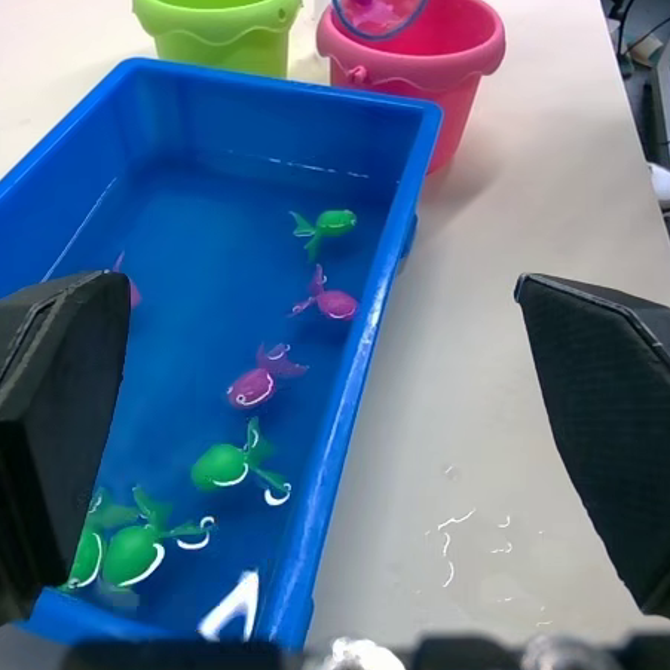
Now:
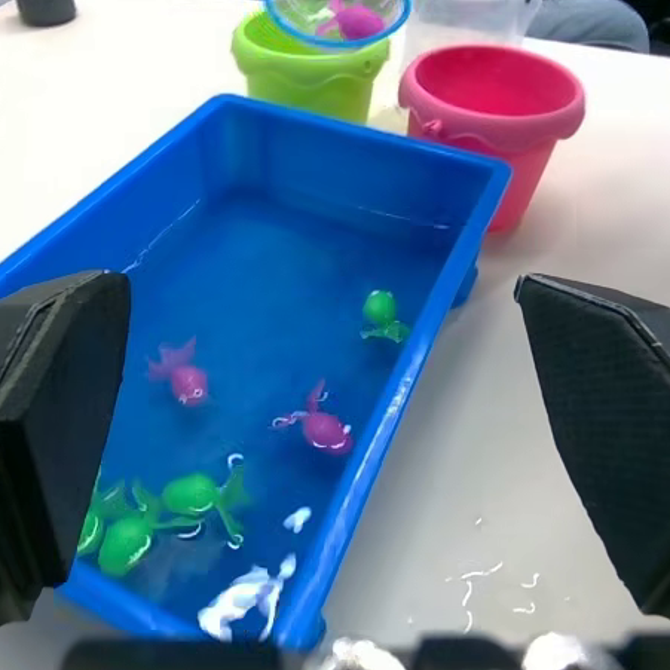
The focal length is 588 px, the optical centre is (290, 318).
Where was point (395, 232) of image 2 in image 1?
[330, 187]
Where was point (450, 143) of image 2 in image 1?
[376, 89]
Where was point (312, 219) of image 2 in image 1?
[243, 182]
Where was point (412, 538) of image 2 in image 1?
[386, 497]
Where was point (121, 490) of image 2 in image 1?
hidden
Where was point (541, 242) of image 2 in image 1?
[474, 183]
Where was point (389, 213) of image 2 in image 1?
[322, 168]
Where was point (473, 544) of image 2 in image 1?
[446, 494]
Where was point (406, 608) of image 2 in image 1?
[389, 567]
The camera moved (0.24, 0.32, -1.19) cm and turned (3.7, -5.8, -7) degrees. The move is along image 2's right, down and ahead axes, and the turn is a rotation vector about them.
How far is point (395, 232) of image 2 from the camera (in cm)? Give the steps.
In image 1: (330, 187)
Lens distortion: small
Corrected for the turn = (330, 187) rotated by (-3.7, 5.8, 7) degrees = (403, 234)
Parallax in x = 403 - 395 = 8 px, too small to triangulate
Estimated depth: about 36.3 cm
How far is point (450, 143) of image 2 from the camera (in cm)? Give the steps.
In image 1: (376, 89)
Lens distortion: small
Corrected for the turn = (376, 89) rotated by (-3.7, 5.8, 7) degrees = (460, 143)
Parallax in x = 460 - 450 = 10 px
Pixels from centre = 460 - 290 = 170 px
Depth = (focal length * move right - pixels from centre * move ahead) / parallax = (588 * 0.24 - 170 * (-1.19)) / 10 = (141.12 - (-202.3)) / 10 = 343.42 / 10 = 34.3 cm
